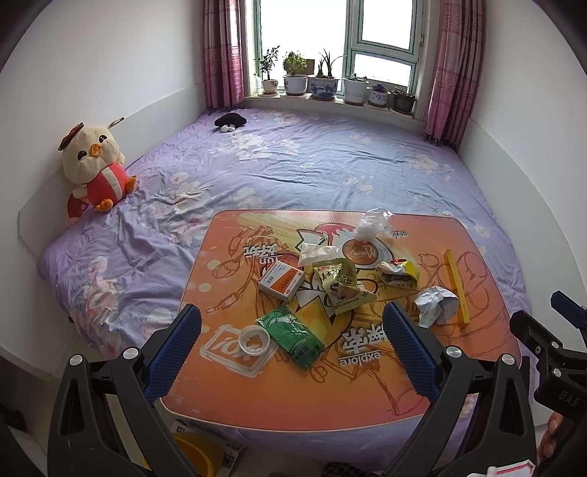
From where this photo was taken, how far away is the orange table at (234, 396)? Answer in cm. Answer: About 21.2 cm.
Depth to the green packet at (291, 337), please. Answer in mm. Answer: About 260 mm.
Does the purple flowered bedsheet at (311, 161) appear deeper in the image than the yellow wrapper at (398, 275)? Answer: Yes.
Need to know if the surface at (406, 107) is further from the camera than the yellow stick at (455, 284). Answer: Yes.
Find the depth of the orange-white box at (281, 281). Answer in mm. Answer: About 310 mm.
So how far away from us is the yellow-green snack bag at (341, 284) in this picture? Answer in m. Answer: About 0.275 m.
